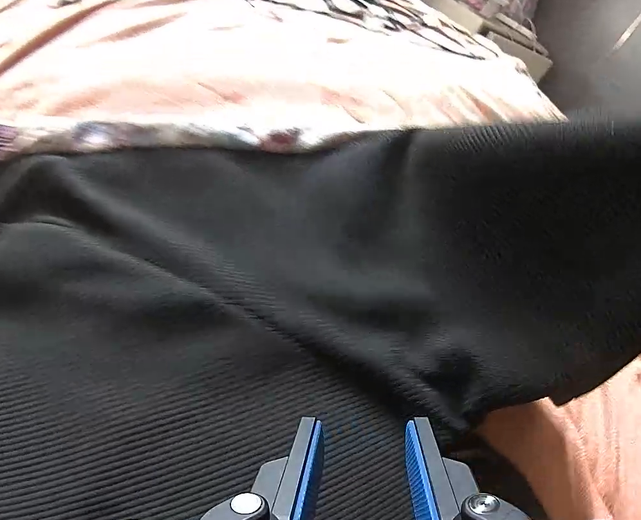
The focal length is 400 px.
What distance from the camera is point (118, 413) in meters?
0.123

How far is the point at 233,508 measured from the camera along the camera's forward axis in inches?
2.74

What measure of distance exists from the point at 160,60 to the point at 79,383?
9.20 inches

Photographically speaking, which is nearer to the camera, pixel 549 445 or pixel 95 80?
pixel 549 445

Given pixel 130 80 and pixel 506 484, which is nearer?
pixel 506 484

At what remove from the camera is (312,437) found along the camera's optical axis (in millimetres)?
102

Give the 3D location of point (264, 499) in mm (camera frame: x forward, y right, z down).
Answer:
(73, -13, 50)

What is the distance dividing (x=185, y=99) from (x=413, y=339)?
20.4cm

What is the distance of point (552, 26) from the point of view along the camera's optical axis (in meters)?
1.141

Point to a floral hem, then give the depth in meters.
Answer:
[132, 135], 0.203 meters

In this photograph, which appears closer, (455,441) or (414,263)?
(455,441)

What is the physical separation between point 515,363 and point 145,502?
147 mm

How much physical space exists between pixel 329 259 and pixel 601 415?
192 mm

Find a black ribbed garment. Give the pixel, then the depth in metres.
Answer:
(164,329), 0.148 metres

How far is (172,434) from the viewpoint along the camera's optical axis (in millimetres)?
124

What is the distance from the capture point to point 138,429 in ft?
0.398

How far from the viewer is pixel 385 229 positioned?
0.602ft

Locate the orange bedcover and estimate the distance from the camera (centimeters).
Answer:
(228, 71), 26.6 centimeters

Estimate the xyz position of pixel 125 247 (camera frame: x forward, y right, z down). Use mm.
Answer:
(164, -88, -8)

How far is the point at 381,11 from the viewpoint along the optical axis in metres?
0.455
